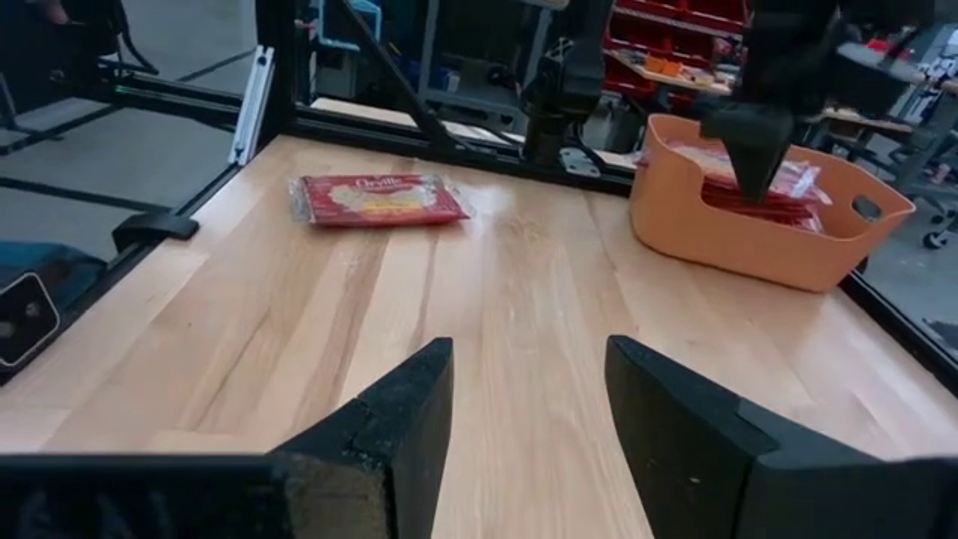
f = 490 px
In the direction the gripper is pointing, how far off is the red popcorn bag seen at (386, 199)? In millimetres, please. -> about 399 mm
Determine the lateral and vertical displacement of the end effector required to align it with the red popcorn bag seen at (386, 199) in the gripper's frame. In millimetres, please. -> left 109 mm, down 51 mm
